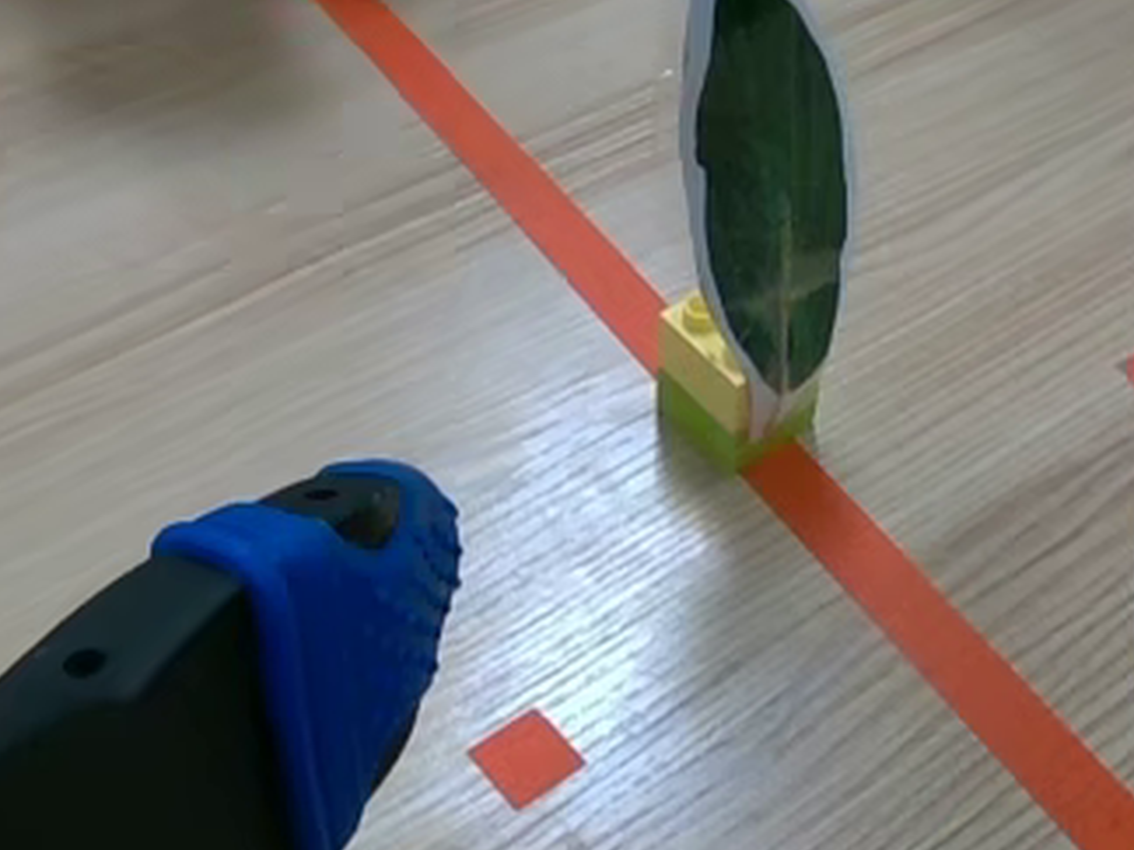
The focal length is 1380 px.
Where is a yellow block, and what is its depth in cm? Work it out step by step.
Pixel: (691, 348)
Opposite edges: (669, 310), (737, 436)
Apparent size = sqrt((737 - 669)**2 + (436 - 310)**2) = 143 px
Actual size ~ 3.8 cm
Depth = focal length * actual size / apparent size = 1380 * 3.8 / 143 = 36.7 cm
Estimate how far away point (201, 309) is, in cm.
40.7
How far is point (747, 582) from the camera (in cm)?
35.8
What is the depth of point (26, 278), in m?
0.41
